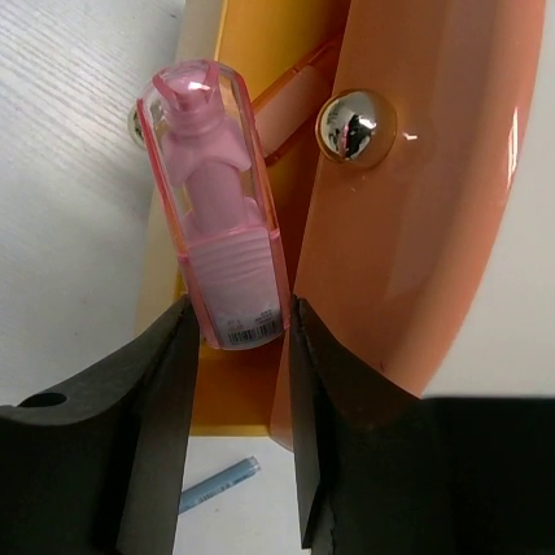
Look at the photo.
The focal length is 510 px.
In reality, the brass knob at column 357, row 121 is 2 cm wide.
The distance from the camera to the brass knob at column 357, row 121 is 14 cm.
